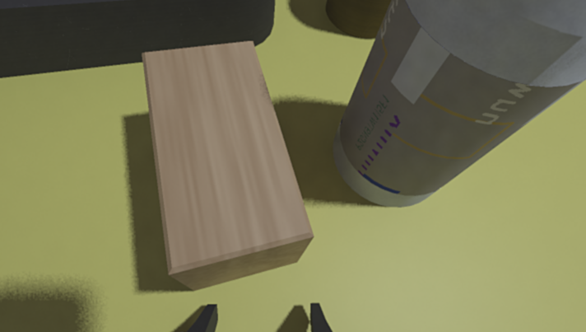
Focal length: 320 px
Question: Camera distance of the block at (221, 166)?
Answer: 100 millimetres

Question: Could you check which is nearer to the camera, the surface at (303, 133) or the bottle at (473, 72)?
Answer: the bottle at (473, 72)

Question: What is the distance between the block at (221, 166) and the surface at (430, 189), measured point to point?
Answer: 86 millimetres

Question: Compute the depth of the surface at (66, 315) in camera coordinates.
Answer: 115 millimetres

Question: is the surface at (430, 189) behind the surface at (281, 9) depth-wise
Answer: no

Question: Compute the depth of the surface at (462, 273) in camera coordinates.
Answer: 138 millimetres

